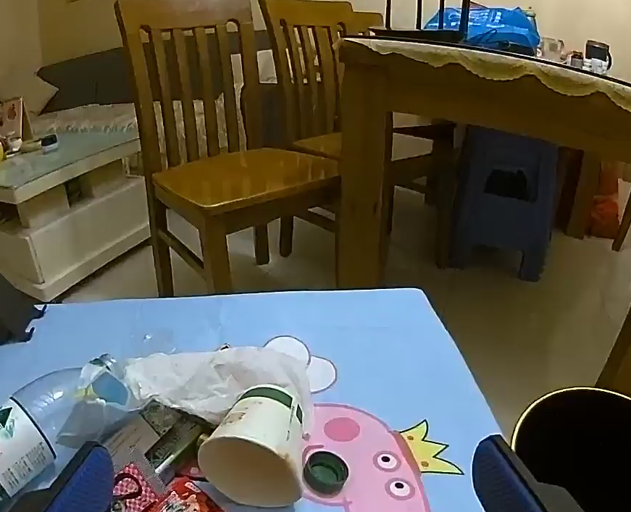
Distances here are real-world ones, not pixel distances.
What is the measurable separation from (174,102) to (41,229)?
1.952 feet

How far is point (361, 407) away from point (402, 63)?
68.6 centimetres

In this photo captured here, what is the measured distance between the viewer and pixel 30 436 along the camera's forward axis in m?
0.26

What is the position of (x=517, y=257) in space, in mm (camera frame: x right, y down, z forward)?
(820, -14, 1683)

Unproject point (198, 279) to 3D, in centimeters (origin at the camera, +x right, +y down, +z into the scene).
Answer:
(-39.0, 7.6, 146.0)

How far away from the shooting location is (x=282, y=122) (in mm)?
1426

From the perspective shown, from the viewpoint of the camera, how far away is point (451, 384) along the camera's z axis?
1.316 feet

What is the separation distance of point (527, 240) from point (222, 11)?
4.095ft

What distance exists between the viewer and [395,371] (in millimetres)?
417

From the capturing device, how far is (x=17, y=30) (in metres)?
2.76

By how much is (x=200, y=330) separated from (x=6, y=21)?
382.5 centimetres

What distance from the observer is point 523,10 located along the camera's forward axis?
4.188 ft

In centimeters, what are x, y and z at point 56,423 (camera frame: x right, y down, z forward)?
(-20.2, 12.5, 28.6)

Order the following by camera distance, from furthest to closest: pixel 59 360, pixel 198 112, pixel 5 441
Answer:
pixel 198 112 → pixel 59 360 → pixel 5 441

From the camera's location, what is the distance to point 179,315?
1.609 ft

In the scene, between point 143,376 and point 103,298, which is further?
point 103,298

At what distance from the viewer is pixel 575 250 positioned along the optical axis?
5.863ft

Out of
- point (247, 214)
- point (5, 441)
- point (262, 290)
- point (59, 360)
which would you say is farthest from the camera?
point (262, 290)

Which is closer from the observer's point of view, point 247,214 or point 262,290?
point 247,214

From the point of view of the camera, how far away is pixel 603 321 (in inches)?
51.09

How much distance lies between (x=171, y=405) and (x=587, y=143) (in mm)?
828

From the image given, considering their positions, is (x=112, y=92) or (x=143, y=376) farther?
(x=112, y=92)

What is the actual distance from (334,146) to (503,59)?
2.280 ft
